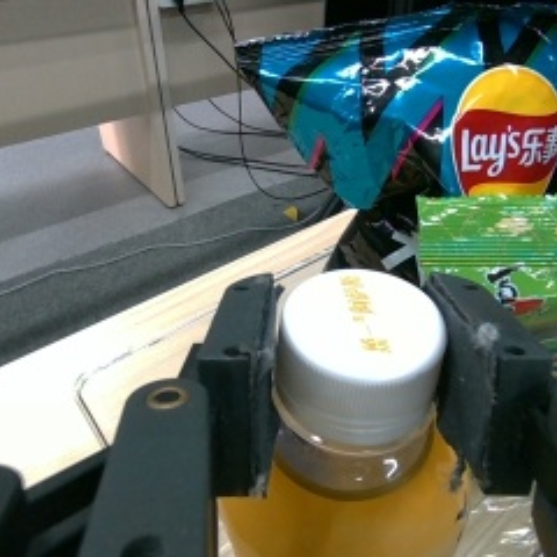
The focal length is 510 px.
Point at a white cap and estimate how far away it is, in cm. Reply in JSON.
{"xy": [363, 335], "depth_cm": 7.8}
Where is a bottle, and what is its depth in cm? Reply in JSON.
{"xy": [370, 481], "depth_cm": 7.7}
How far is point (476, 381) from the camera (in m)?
0.076
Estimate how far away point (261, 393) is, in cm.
7.5
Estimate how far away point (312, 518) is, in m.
0.078
